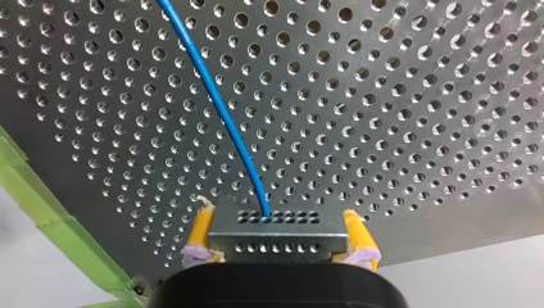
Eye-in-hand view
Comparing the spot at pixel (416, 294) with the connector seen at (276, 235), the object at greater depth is the spot at pixel (416, 294).
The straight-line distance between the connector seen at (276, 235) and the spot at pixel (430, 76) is 19.5 cm.
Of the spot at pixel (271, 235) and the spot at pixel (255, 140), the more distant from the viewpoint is the spot at pixel (255, 140).
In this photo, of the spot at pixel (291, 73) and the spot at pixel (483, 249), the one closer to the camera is the spot at pixel (291, 73).
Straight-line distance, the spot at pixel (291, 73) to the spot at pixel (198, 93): 6.7 cm.
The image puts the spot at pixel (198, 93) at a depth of 27.1 cm.
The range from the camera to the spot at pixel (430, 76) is 25.6 cm.
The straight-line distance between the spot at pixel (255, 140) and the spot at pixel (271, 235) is 18.5 cm.
